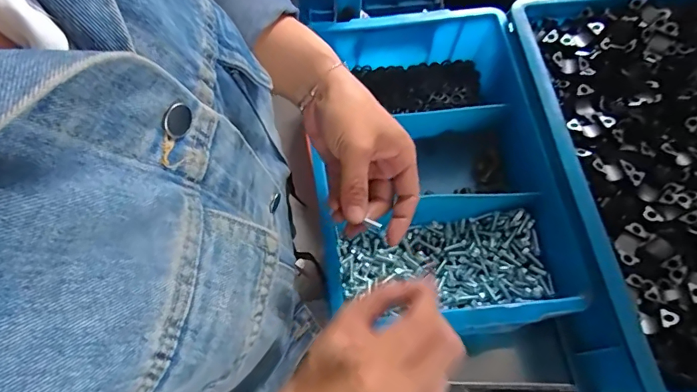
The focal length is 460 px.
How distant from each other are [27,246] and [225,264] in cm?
9.4

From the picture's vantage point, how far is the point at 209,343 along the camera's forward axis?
0.213 m

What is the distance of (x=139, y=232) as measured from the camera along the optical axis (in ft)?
0.603

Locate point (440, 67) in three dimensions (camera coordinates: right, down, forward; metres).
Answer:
(0.117, -0.166, 0.608)

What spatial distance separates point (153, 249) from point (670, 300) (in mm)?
463

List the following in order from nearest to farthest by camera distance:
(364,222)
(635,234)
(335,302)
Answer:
(364,222), (335,302), (635,234)

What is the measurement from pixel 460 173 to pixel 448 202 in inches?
3.32

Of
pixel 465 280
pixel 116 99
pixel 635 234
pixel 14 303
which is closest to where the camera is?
pixel 14 303

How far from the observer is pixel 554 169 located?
47.4 cm

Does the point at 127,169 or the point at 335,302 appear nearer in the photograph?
the point at 127,169

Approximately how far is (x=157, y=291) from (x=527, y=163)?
43.3cm

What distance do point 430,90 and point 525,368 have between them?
0.358 m

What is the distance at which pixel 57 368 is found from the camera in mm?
146

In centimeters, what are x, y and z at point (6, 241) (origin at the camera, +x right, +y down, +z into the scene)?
(-10.6, 1.4, 13.5)

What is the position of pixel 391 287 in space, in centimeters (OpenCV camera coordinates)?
(2.8, 6.2, 31.9)

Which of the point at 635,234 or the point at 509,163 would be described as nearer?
the point at 635,234

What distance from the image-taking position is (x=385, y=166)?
38.8cm

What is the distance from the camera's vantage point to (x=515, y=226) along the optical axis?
20.48 inches

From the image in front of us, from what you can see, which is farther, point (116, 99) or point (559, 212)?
point (559, 212)

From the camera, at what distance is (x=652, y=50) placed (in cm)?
54.6

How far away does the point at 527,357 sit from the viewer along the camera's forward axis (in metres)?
0.597

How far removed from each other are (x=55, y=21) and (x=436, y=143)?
48.6 centimetres

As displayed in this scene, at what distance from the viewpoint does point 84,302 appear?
16.1 cm
